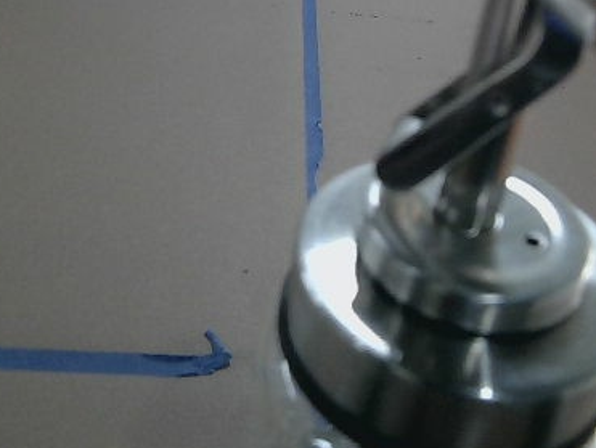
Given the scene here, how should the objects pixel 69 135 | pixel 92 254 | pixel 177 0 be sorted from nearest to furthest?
pixel 92 254
pixel 69 135
pixel 177 0

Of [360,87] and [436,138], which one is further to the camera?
[360,87]

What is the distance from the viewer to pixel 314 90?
45.6cm

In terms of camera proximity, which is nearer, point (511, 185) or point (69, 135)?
point (511, 185)

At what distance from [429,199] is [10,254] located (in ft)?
0.76

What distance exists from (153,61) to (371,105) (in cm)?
13.7

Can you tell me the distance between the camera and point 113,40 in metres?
0.47

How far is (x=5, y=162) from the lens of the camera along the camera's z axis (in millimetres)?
372

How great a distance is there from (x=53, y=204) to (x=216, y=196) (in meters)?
0.07

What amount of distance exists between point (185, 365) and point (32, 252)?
0.295 ft

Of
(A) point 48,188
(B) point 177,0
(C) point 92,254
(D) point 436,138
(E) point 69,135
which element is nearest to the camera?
(D) point 436,138

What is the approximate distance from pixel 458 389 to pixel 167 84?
33.6cm

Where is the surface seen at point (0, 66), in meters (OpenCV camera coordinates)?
(-0.172, -0.092, 0.435)

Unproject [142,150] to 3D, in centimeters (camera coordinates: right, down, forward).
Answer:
(-8.1, -3.9, 39.2)

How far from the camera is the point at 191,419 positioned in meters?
0.28

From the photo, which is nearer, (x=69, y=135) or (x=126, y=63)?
(x=69, y=135)

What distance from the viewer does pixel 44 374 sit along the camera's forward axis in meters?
0.28

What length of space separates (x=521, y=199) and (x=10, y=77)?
1.157 feet

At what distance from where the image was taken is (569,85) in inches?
19.63

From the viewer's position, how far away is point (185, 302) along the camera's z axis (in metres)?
0.32

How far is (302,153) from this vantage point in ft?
1.33

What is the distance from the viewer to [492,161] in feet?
0.45

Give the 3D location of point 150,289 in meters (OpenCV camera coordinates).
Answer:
(-0.062, 0.028, 0.320)
